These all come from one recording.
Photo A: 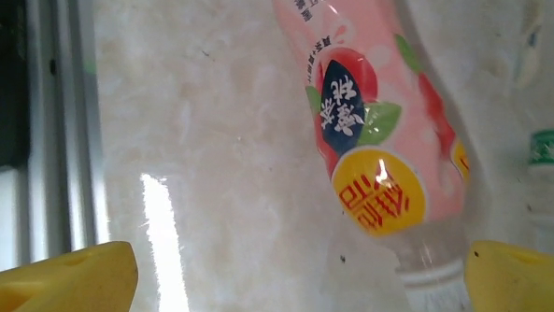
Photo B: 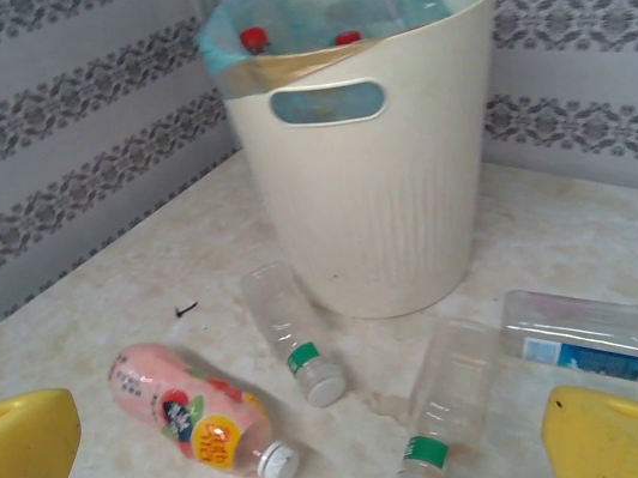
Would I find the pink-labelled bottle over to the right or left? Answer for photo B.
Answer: left
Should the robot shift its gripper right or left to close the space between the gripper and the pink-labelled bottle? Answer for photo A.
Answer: right
